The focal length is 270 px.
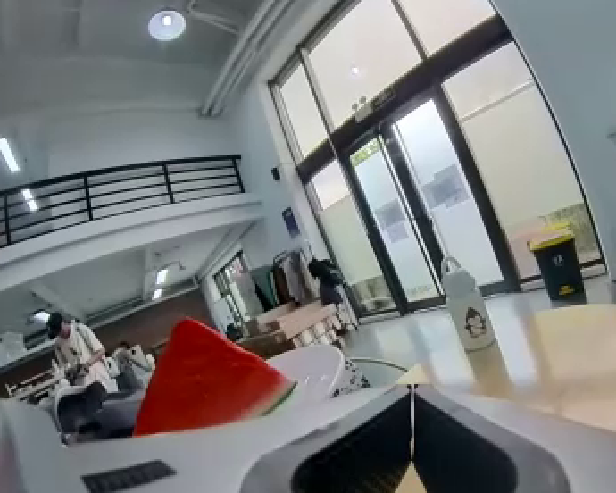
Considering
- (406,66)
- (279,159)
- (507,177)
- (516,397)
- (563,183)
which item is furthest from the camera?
(279,159)

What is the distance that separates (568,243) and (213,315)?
27.099 ft

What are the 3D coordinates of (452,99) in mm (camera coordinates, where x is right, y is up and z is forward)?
(1346, 1544, 2275)

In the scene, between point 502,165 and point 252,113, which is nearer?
point 502,165

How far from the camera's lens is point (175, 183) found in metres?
4.58

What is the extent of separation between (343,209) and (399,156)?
3.912ft

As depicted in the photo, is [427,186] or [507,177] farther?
[427,186]

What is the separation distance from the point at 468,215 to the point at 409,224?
2.437 feet

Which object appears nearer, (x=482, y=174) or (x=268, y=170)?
(x=482, y=174)

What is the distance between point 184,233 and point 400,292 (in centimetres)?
333.1

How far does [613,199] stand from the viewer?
111.0 centimetres

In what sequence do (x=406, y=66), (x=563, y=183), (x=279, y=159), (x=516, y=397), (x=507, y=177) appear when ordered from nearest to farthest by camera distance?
(x=516, y=397) → (x=563, y=183) → (x=507, y=177) → (x=406, y=66) → (x=279, y=159)

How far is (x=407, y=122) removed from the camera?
2744 millimetres

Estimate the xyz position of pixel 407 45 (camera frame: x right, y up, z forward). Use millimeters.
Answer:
(923, 2263, 2486)

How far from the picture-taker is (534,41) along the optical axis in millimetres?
1312

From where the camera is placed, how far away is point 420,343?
2.24 m

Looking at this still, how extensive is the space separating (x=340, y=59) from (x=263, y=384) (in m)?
4.11

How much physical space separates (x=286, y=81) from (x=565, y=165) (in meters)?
4.30

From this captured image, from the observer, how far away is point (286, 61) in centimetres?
415.6

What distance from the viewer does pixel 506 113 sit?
188.0cm

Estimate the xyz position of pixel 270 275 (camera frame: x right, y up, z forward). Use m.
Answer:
(-0.583, -0.447, 4.338)

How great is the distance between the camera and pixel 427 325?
2.56 meters

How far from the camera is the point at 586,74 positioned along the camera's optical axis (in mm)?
1066
